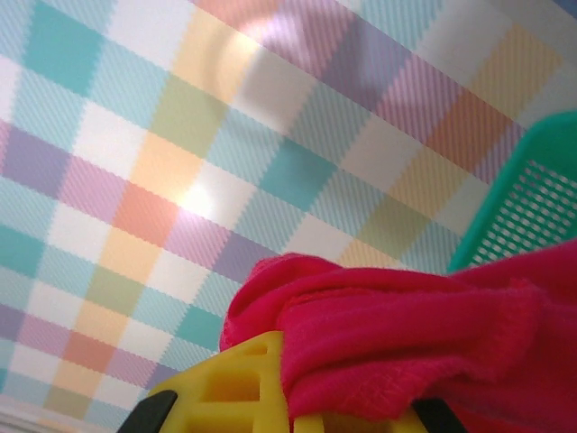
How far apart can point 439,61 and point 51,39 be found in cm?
50.0

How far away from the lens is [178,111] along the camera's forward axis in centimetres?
48.8

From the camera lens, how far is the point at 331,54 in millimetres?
454

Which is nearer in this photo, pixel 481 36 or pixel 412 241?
pixel 481 36

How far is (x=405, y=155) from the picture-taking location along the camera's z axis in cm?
51.0

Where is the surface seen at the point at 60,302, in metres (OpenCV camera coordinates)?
(-0.410, 0.156, 0.644)

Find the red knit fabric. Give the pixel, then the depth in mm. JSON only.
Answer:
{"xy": [405, 343], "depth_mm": 70}

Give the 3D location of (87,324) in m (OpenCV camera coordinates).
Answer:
(-0.374, 0.202, 0.666)

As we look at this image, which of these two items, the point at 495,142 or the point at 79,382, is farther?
the point at 79,382

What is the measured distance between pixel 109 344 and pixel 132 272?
18.7 centimetres

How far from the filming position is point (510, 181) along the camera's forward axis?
0.40 meters

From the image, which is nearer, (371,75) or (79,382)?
(371,75)

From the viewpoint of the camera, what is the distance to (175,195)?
1.786 ft

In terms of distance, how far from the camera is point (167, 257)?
23.44 inches

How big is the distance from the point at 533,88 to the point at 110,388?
925mm

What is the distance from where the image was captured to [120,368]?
719 millimetres

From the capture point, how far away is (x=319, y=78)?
0.47 meters

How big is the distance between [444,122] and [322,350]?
1.625ft
